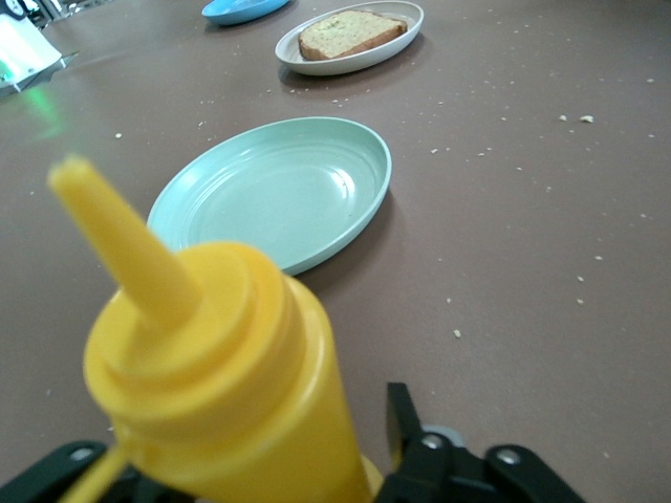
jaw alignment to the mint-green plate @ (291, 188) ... Left 27 mm, up 93 mm.
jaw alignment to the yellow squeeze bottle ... Left 14 mm, up 49 mm.
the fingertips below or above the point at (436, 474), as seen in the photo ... Above.
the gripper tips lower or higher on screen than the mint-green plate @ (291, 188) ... Lower.
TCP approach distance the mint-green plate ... 197 mm.
